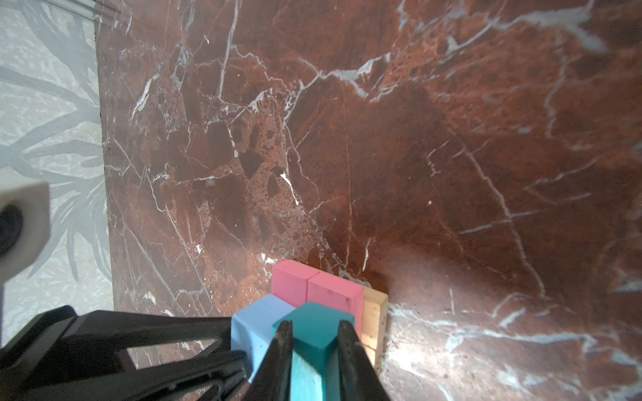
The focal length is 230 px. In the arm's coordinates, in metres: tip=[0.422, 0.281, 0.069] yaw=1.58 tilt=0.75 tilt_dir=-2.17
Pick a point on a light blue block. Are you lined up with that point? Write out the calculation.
Light blue block: at (252, 320)
Going straight down, the gripper lands at: (314, 328)
Offset right in the image ≈ -0.040 m
Offset up in the image ≈ -0.010 m, ignoring height (the point only appears above the landing spot because of the viewpoint)
Image right, in the arm's axes = (cos(yaw), sin(yaw)) = (cos(1.58), sin(1.58)) = (-0.009, 1.000)
Image up, in the arm's axes = (-sin(yaw), cos(yaw)) = (-1.000, -0.009)
Move = offset right * image right + offset up * image up = -0.040 * (-0.009, 1.000) + (-0.010) * (-1.000, -0.009) = (0.010, -0.040) m
Goal = tip + move = (0.422, 0.281) + (0.010, -0.040) = (0.432, 0.241) m
Length of the move = sqrt(0.010^2 + (-0.040)^2) = 0.041 m
Lined up (within 0.02 m)? 0.041 >= 0.02, so no
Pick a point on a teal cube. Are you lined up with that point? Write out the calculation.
Teal cube: at (315, 319)
Going straight down, the gripper lands at: (314, 328)
Offset right in the image ≈ -0.007 m
Offset up in the image ≈ -0.003 m
Image right, in the arm's axes = (cos(yaw), sin(yaw)) = (cos(1.58), sin(1.58)) = (-0.009, 1.000)
Image up, in the arm's axes = (-sin(yaw), cos(yaw)) = (-1.000, -0.009)
Move = offset right * image right + offset up * image up = -0.007 * (-0.009, 1.000) + (-0.003) * (-1.000, -0.009) = (0.003, -0.007) m
Goal = tip + move = (0.422, 0.281) + (0.003, -0.007) = (0.425, 0.274) m
Length of the move = sqrt(0.003^2 + (-0.007)^2) = 0.008 m
Lined up (within 0.02 m)? 0.008 < 0.02, so yes
